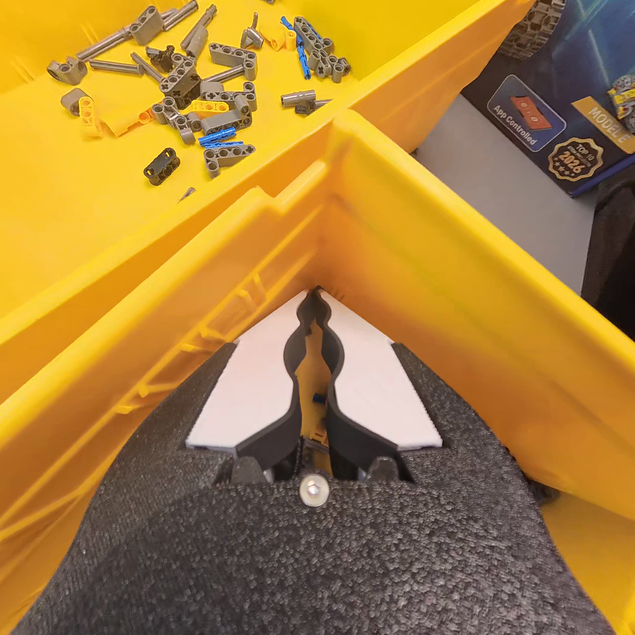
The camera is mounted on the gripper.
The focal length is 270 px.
Tell me: the surface at 471,139 or the black connector at 161,166, which is nearer the camera?
black connector at 161,166
Please tell me the depth of the yellow bin at 429,240 as seen from the camera. Measure in mm. Number only.
81
depth from camera for the surface at 359,630
Measure in mm. Number only.
37
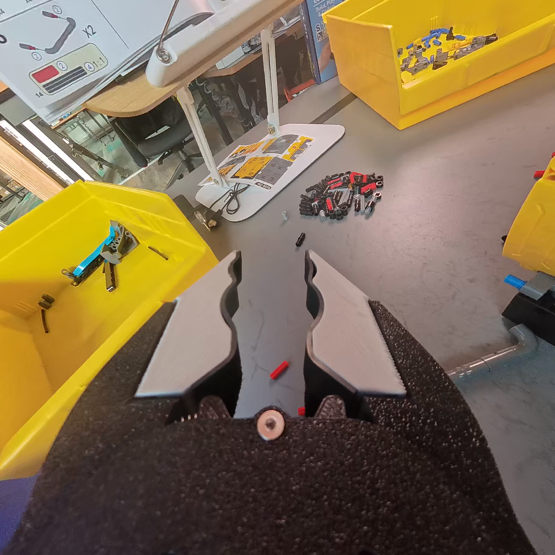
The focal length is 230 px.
Tell me: the small grey bush at 284,216 or the surface at 358,107, which is nearer the camera?
small grey bush at 284,216
Please tell me the depth of the sticker sheet at 264,162 as seen from the camera. Measure in mm. Number only.
355
depth from camera for the surface at 445,14
Measure in mm. Number only.
398
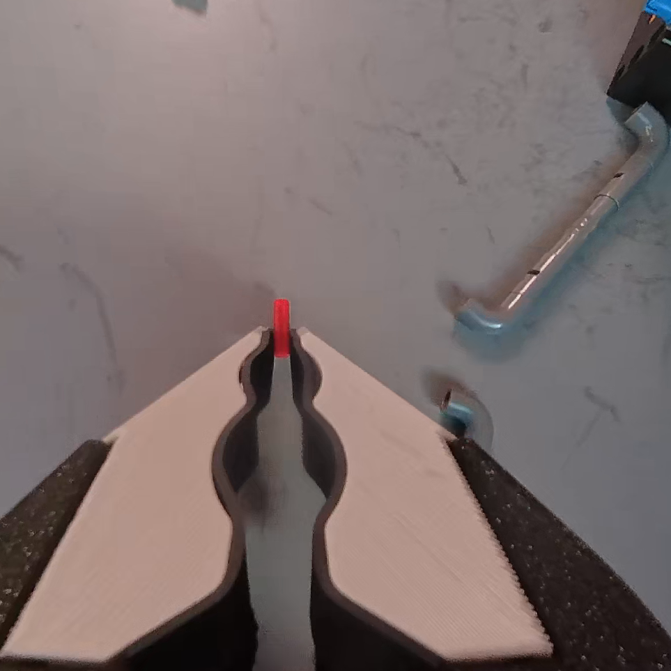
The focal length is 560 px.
Please tell me the depth of the bent rod at 571,231 as seen from the camera. Measure in mm. Number only.
172
depth from camera for the grey bench at 72,101
Measure in mm. Number only.
164
